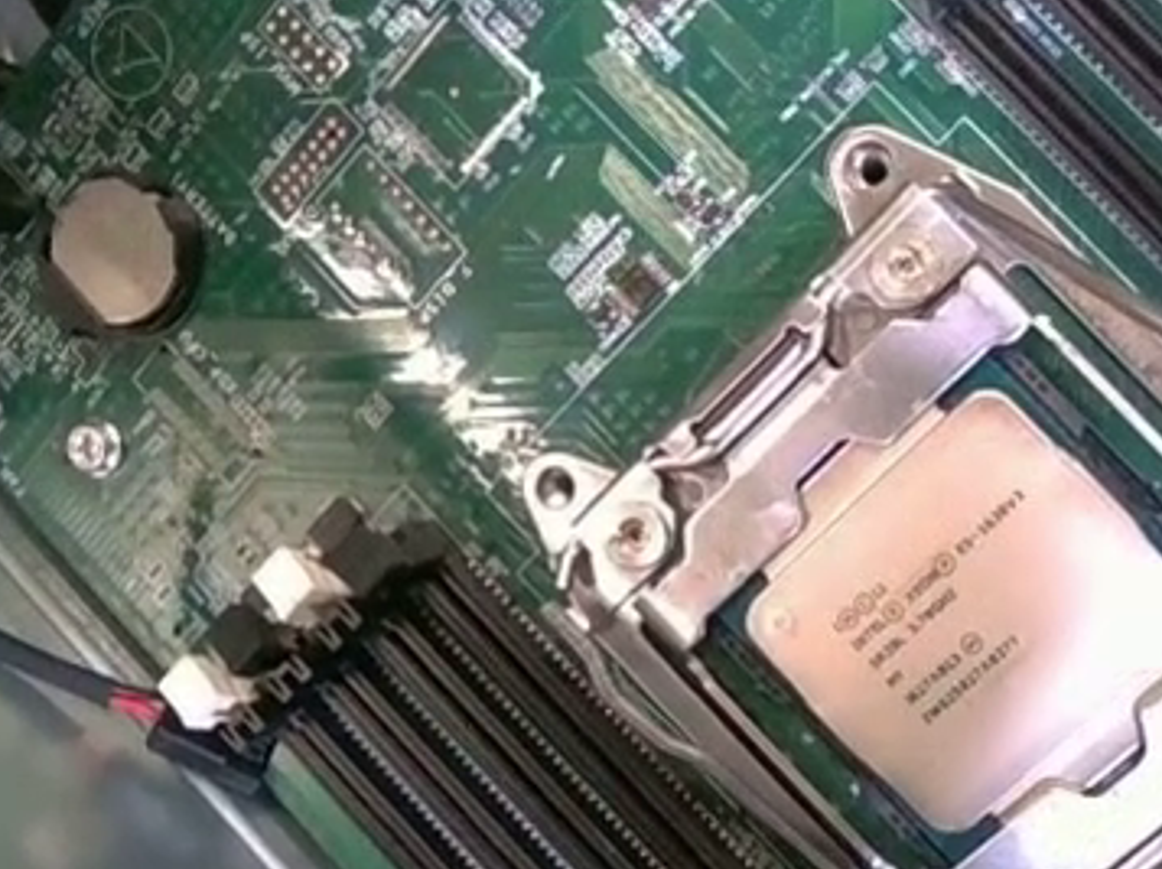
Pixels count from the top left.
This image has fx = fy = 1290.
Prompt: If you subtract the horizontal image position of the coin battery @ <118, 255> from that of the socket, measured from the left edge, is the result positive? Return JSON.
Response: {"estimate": "yes"}

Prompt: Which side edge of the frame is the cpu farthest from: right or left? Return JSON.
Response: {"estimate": "left"}

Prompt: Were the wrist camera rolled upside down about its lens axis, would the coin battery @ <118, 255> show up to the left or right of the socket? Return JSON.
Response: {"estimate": "right"}

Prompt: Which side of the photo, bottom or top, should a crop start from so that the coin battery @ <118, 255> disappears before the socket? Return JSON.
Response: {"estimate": "top"}

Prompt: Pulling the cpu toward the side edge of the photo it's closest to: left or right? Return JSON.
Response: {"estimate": "right"}

